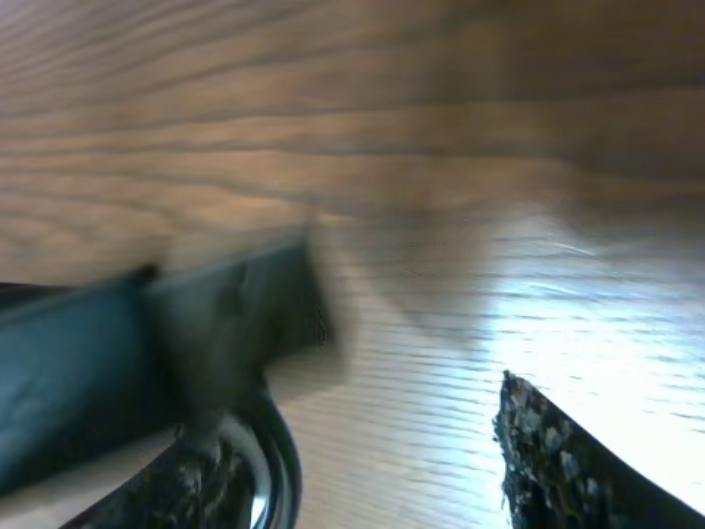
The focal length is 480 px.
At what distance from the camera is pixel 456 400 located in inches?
6.25

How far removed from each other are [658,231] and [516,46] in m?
0.06

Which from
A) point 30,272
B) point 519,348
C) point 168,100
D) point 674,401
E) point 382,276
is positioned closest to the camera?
point 674,401

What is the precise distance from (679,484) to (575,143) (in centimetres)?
9.6

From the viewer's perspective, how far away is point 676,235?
0.11 metres

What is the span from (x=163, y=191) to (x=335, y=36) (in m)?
0.11

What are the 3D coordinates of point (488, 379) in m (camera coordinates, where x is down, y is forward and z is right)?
(0.037, 0.150, 0.043)

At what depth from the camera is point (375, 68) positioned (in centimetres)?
14.8

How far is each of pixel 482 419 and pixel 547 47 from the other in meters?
0.11

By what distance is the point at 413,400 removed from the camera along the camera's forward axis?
0.553 ft

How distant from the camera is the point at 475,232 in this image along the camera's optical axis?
0.14 metres

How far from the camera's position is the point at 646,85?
0.11m

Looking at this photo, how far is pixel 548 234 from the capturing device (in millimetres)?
130

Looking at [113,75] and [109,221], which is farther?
[109,221]

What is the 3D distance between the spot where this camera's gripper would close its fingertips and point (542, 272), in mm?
71

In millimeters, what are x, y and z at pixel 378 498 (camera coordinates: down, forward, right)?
(94, 190, 10)

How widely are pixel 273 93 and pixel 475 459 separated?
0.15 m

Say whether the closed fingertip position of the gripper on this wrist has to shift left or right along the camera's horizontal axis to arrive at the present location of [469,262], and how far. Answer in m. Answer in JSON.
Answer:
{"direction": "right", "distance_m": 0.033}

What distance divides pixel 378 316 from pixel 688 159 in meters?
0.10

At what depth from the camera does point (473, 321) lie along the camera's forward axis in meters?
0.15

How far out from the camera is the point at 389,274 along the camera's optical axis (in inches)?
6.38

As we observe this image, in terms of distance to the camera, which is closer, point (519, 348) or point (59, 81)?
point (519, 348)

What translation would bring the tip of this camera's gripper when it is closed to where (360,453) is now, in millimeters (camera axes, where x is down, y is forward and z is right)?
(41, 95, 0)

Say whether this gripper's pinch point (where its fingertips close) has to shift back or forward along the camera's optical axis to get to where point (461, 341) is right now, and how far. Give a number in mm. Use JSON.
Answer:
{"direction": "forward", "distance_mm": 58}

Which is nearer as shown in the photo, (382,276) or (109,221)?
(382,276)

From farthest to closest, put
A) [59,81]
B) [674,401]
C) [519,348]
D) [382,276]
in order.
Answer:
[59,81] → [382,276] → [519,348] → [674,401]

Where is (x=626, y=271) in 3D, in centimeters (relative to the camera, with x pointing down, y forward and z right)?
(0.2, 12.1, 7.1)
